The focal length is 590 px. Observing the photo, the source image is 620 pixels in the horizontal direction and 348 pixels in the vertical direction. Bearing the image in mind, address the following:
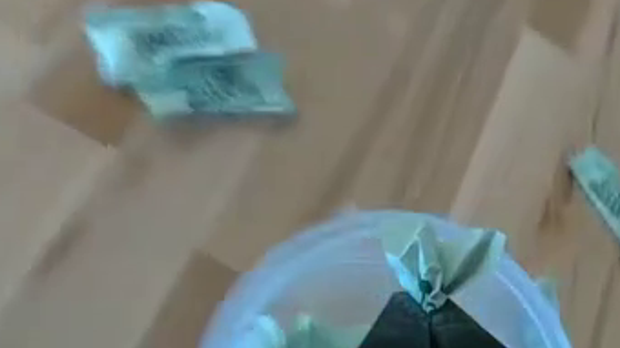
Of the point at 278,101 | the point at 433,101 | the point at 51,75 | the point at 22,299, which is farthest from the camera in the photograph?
the point at 433,101

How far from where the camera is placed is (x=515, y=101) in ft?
0.974

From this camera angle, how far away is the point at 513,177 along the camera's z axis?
28.0cm

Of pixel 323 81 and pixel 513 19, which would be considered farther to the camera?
pixel 513 19

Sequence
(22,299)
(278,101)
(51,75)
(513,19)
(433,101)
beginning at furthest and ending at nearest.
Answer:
(513,19)
(433,101)
(278,101)
(51,75)
(22,299)

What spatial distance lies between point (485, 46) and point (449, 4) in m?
0.029

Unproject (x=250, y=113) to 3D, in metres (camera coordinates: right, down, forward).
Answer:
(-0.024, -0.025, 0.254)

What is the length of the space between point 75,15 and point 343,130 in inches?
4.57

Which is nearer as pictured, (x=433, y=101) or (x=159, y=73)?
(x=159, y=73)

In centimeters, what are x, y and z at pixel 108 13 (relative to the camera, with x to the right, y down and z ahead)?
(-7.9, -6.3, 25.2)

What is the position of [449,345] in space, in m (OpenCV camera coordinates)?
(0.020, 0.024, 0.081)

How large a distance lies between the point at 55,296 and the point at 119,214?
1.41 inches

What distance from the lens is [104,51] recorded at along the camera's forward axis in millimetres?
244

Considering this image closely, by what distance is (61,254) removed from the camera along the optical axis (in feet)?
0.706

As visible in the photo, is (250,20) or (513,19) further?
(513,19)

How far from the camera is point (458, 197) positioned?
0.267 m

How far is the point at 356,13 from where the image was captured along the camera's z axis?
28.9 cm

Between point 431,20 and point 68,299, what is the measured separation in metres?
0.208

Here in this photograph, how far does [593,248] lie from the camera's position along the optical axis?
278mm

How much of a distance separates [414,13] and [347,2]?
0.036 meters

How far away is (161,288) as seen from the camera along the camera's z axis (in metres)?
0.220

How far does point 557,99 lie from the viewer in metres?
0.305

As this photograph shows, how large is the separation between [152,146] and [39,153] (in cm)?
3.9
